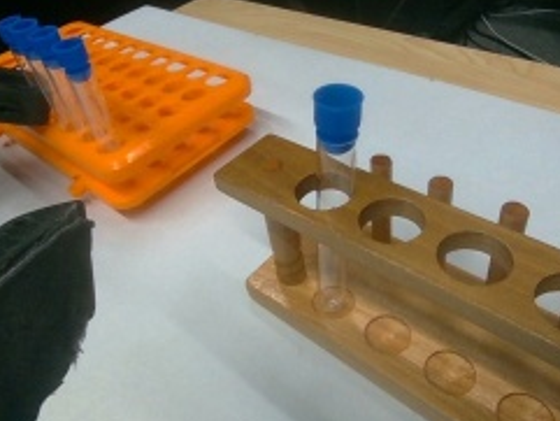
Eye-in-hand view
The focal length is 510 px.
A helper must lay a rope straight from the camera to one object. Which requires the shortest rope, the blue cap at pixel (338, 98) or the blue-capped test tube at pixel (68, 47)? The blue cap.
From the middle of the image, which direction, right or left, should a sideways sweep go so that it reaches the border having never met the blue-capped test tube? Right.
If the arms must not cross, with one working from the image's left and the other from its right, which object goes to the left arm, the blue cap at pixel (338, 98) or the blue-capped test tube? The blue-capped test tube.
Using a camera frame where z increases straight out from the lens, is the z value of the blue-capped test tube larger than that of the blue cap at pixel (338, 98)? Yes.
